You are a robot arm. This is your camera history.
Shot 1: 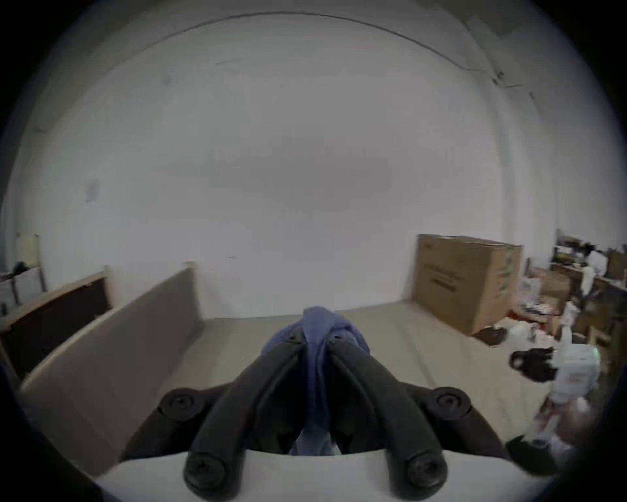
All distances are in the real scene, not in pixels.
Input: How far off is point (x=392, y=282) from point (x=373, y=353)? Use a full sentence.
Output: Point (x=373, y=353) and point (x=392, y=282) sit about 64.2 cm from each other.
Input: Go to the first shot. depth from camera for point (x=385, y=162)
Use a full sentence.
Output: Along the camera's viewing axis, point (x=385, y=162) is 108.2 cm out.
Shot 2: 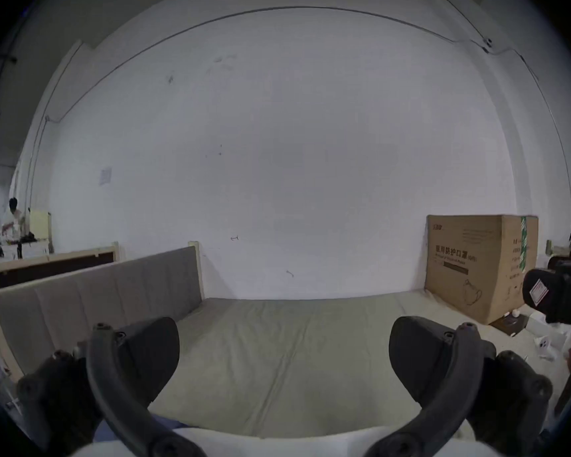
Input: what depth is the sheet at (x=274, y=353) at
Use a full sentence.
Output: The camera sees the sheet at (x=274, y=353) at a depth of 59.0 cm.
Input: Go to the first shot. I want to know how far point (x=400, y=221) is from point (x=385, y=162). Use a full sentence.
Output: Taking depth into account, point (x=400, y=221) and point (x=385, y=162) are 41.5 cm apart.
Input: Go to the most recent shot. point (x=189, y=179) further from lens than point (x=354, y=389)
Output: Yes.
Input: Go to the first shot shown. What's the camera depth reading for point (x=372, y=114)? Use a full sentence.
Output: The camera sees point (x=372, y=114) at a depth of 100.5 cm.
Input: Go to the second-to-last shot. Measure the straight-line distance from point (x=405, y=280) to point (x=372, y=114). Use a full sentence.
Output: A straight line from point (x=405, y=280) to point (x=372, y=114) would be 122.0 cm long.
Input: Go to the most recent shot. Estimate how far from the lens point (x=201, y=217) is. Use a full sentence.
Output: Measured from the camera, point (x=201, y=217) is 114.9 cm away.
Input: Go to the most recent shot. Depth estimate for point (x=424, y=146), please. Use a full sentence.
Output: The z-distance from the camera to point (x=424, y=146) is 99.9 cm.
